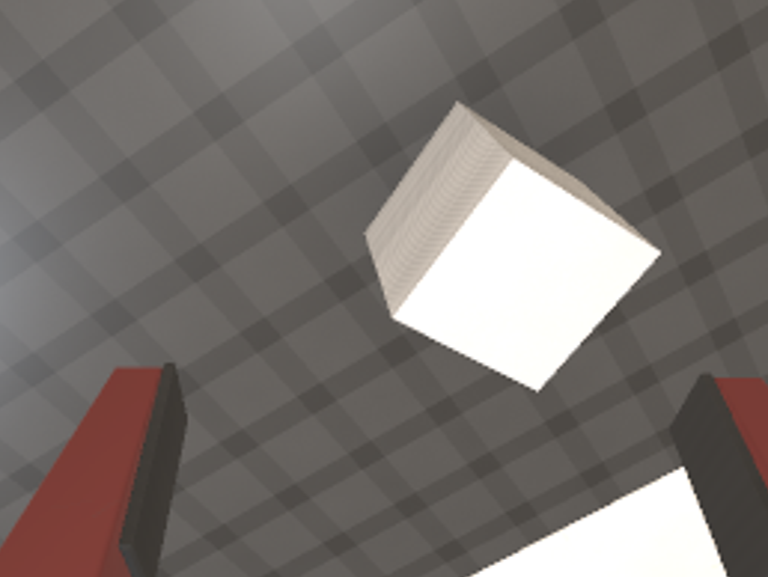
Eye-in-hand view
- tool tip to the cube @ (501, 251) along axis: 0.031 meters.
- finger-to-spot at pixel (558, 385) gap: 0.103 meters.
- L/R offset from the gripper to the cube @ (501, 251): Right 0.016 meters.
